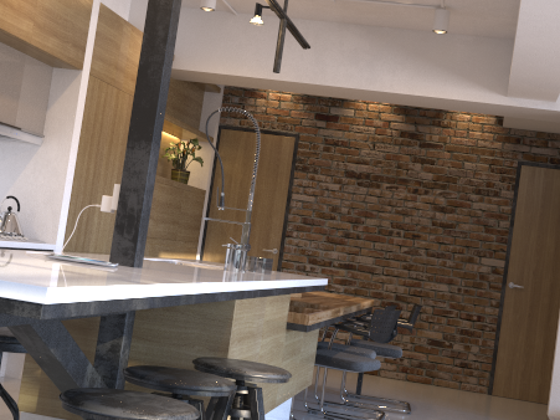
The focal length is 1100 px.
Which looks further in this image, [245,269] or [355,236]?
[355,236]

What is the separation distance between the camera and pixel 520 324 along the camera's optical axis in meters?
10.00

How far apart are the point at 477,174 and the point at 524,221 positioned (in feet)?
1.97

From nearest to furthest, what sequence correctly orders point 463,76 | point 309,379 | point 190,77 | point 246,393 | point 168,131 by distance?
point 246,393 < point 309,379 < point 463,76 < point 190,77 < point 168,131

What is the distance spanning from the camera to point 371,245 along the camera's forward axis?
1029 cm

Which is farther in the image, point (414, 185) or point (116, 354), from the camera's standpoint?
point (414, 185)

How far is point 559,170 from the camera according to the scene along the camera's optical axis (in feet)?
32.8

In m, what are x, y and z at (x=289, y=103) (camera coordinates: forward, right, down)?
(10.50, 0.09, -1.02)

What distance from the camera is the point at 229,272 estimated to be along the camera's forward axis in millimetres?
5014

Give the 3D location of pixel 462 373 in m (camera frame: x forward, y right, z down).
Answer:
(10.08, 1.65, 1.47)

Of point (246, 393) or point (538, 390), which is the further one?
point (538, 390)

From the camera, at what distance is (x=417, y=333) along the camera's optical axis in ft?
33.4

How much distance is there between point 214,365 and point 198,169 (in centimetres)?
681

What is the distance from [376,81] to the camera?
8596 millimetres

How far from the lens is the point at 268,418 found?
569 cm

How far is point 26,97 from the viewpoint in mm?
6697

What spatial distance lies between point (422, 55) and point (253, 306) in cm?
451

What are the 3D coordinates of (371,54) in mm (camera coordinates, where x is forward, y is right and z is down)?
(8611, 720, -1223)

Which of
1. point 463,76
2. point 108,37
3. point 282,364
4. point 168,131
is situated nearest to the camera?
point 282,364

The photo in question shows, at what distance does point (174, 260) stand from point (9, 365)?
1728 millimetres

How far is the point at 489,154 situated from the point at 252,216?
2285 mm

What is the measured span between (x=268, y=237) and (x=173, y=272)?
6.39 m

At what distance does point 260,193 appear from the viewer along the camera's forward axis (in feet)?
34.4
